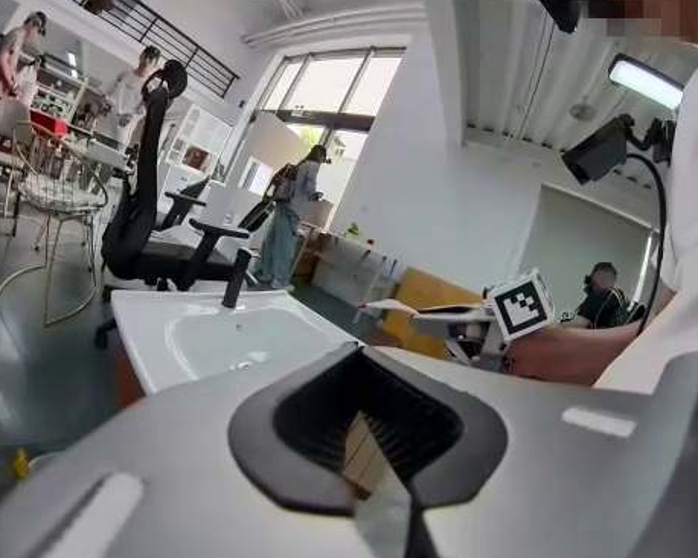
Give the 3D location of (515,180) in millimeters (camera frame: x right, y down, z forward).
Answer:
(2028, -1116, 2215)

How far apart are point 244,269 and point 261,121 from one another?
2921 mm

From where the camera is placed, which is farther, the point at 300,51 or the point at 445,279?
the point at 300,51

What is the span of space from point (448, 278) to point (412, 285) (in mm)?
445

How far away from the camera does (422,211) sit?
270.0 centimetres

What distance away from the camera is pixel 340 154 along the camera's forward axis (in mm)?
3459

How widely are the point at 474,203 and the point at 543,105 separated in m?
1.322

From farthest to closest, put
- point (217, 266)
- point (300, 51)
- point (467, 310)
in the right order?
point (300, 51) → point (217, 266) → point (467, 310)

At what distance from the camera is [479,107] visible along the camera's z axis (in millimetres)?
1874

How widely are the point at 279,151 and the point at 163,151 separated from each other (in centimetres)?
237.8

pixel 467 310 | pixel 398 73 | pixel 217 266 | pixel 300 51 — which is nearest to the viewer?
pixel 467 310

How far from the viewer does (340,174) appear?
344.7cm

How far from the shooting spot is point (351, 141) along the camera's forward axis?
337.8cm

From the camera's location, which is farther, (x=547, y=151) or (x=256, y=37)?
(x=256, y=37)

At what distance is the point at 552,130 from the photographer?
5.339ft

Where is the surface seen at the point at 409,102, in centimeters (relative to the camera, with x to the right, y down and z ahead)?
(89.2, -257.0, 269.7)

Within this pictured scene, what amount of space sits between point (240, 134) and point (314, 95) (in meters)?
1.961

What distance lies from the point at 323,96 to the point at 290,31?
81.68 inches

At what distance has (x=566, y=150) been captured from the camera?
1790mm

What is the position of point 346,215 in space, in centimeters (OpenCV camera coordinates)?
(-3.6, -88.4, 313.1)

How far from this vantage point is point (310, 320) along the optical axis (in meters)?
0.817

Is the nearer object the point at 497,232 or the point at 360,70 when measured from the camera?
the point at 497,232

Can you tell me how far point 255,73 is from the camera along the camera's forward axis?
4093 millimetres
